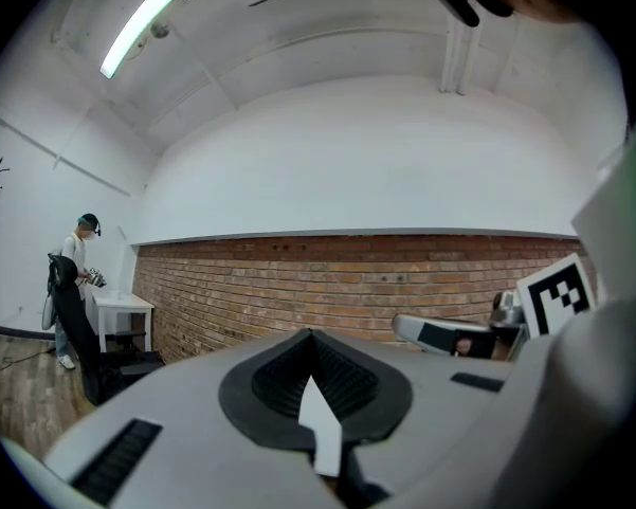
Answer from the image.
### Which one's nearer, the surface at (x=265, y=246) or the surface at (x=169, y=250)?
The surface at (x=265, y=246)

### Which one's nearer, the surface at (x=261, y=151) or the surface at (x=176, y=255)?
The surface at (x=261, y=151)

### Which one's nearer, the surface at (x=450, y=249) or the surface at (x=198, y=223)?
The surface at (x=450, y=249)

